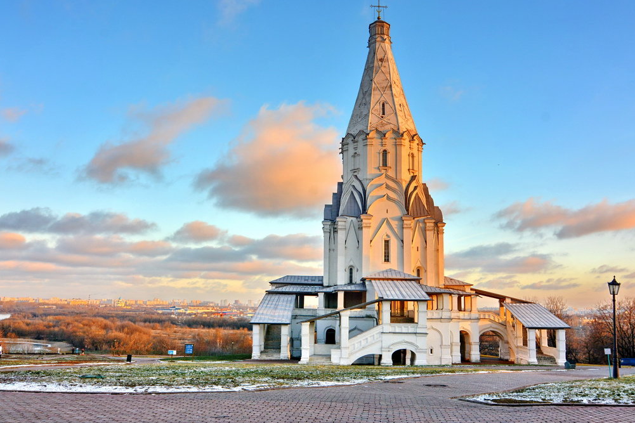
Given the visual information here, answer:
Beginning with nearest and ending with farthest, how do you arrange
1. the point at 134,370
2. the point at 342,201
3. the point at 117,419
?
the point at 117,419
the point at 134,370
the point at 342,201

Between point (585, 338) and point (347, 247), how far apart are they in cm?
3907

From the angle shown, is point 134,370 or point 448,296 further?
point 448,296

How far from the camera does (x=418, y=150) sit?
46.4 m

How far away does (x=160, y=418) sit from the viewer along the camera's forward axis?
10.3 meters

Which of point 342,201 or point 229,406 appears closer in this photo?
point 229,406

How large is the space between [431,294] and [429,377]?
19427 millimetres

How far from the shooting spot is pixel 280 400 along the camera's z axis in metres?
12.8

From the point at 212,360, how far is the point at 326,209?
17.1 meters

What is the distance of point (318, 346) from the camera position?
117 feet

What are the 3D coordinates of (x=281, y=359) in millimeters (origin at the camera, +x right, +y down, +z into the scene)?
(-2270, 9521, 36073)

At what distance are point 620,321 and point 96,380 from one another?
55653 mm

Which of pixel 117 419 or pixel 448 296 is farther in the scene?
pixel 448 296

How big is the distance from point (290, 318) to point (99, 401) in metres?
26.5

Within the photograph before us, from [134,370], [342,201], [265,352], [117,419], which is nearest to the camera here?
[117,419]

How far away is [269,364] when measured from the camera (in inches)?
1141

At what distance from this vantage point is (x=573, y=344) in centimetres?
6603

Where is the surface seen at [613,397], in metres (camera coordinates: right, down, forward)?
(7.17, 4.51, 13.49)

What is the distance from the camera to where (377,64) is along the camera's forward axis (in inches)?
1864

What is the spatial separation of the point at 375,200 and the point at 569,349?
96.9ft

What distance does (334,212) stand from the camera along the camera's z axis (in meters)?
46.9

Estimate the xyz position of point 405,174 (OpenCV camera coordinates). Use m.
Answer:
(7.07, -2.95, 44.76)

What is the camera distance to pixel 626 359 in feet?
122
